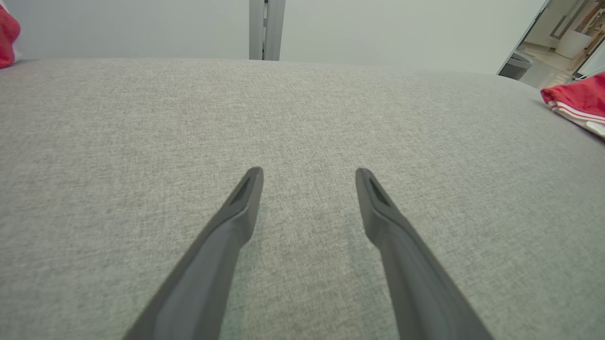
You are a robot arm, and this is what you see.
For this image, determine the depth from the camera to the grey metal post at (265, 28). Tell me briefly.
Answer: About 527mm from the camera.
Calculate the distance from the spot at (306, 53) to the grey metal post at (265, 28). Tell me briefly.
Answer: 118mm or so.
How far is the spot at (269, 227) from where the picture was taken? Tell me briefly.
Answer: 109mm, roughly.
